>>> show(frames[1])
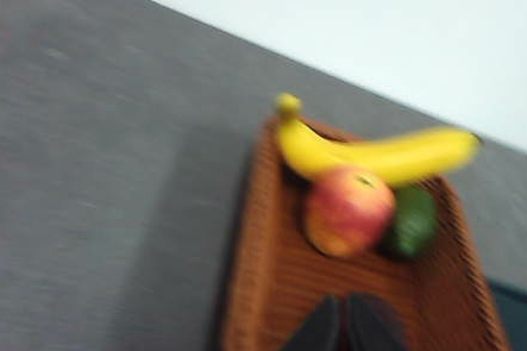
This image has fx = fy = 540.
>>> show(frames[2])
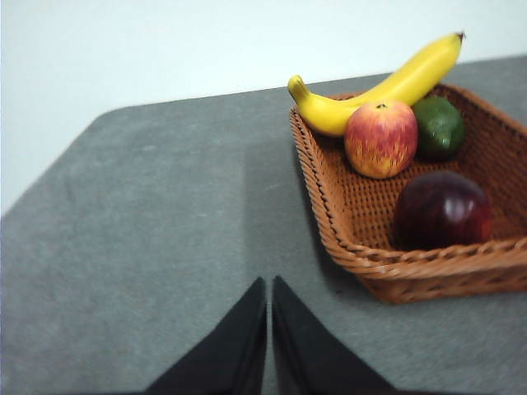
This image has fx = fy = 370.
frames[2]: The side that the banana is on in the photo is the right.
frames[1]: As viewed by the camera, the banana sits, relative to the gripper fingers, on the right.
